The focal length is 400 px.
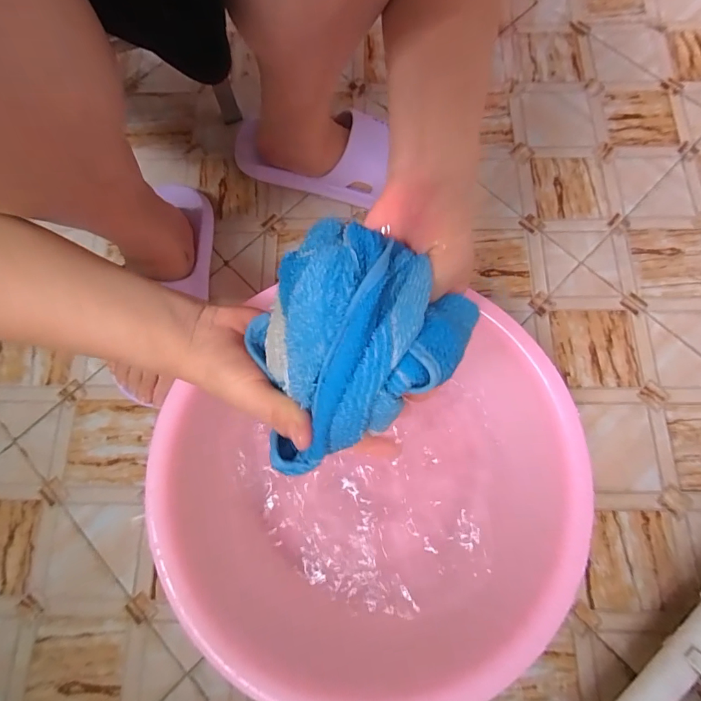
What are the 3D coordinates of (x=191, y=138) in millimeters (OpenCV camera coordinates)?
(-211, -282, 531)

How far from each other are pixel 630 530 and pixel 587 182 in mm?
403

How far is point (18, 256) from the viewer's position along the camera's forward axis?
230mm

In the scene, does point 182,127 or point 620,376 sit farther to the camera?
point 182,127

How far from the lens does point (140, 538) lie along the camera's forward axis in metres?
0.404

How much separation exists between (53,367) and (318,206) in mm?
361

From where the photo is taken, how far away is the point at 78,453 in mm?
427

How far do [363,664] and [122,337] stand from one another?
11.42 inches

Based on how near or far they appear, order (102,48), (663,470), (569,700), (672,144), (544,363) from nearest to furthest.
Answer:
(102,48) < (544,363) < (569,700) < (663,470) < (672,144)

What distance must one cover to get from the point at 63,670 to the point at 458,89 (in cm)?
57.9

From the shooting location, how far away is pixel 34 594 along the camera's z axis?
39.2 centimetres

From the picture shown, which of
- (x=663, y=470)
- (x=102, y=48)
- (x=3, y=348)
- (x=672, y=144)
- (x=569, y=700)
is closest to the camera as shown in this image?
(x=102, y=48)

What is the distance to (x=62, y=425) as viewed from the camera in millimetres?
435

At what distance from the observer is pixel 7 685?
37.1 centimetres

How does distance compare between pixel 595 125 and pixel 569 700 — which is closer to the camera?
pixel 569 700

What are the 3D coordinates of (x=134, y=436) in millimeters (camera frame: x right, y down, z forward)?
(-233, 93, 432)

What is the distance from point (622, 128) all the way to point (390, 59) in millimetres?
426

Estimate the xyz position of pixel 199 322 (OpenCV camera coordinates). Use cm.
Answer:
(-9.8, -1.8, 26.1)

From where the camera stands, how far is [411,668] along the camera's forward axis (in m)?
0.290

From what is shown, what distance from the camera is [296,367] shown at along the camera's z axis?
8.13 inches

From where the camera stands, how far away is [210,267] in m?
0.480

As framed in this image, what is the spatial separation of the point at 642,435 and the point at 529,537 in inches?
7.84

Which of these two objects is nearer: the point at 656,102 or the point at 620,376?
the point at 620,376
